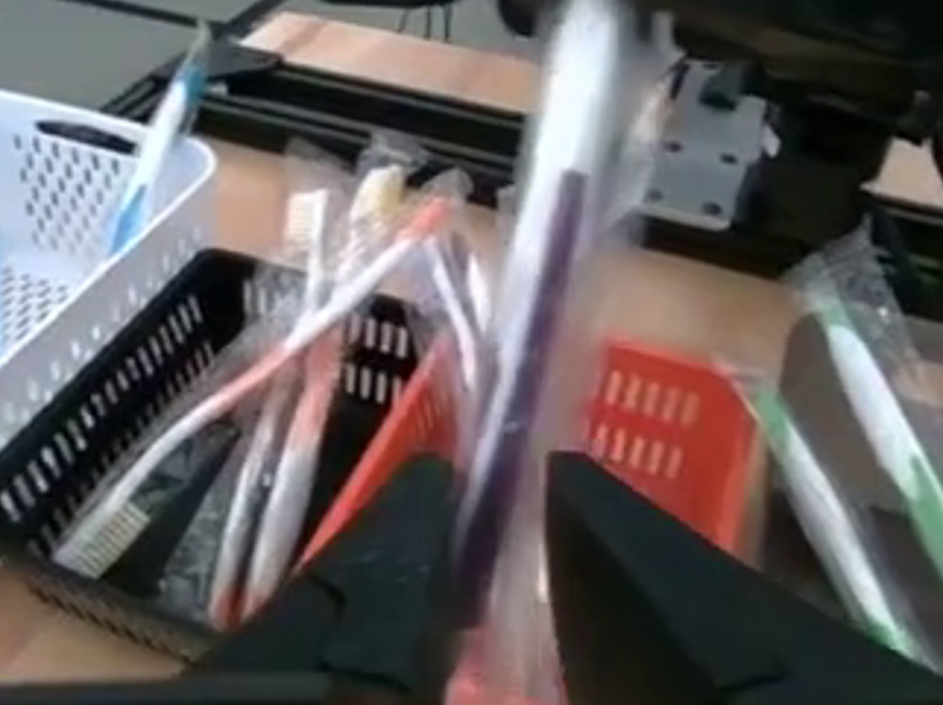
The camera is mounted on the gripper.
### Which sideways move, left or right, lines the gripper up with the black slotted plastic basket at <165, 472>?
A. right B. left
B. left

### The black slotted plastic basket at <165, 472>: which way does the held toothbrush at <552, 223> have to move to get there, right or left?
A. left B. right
A. left

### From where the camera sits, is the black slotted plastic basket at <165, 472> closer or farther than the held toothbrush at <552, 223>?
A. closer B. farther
B. farther

